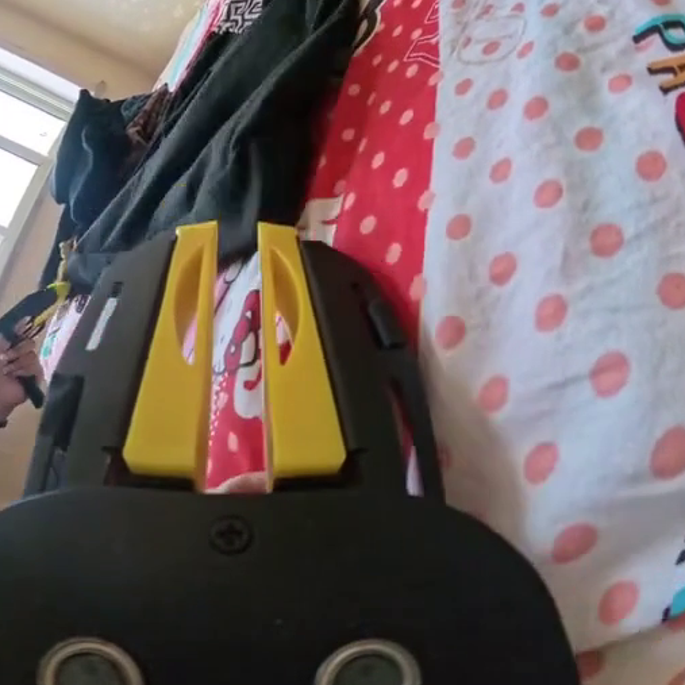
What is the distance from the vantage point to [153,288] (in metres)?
0.084

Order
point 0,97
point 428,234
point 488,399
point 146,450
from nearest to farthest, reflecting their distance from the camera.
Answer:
point 146,450 < point 488,399 < point 428,234 < point 0,97

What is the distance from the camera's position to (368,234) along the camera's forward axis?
0.131m

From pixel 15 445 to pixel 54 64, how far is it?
6.191 ft

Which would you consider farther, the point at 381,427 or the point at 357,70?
the point at 357,70

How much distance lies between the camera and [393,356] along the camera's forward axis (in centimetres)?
8.7

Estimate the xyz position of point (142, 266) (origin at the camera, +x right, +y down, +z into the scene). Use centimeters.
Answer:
(-5.2, -1.8, 8.8)

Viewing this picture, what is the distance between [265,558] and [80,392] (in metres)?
0.049

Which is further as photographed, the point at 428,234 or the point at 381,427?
the point at 428,234

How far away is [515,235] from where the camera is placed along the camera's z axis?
90 millimetres

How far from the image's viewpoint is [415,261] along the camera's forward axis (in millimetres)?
111

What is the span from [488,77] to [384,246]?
71mm

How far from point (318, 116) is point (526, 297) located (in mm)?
157

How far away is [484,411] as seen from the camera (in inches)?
3.31

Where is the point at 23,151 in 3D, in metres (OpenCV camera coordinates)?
(-1.569, -0.897, 1.245)

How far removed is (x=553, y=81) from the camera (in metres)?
0.090

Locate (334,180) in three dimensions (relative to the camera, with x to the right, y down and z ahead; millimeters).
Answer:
(-1, -71, 159)

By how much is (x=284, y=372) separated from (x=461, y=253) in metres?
0.057

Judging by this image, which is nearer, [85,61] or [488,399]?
[488,399]

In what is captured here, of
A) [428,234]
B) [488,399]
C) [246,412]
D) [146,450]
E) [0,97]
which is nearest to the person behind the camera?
[146,450]

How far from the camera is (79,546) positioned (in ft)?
0.139

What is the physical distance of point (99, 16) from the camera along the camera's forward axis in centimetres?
108.6

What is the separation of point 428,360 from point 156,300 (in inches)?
2.72
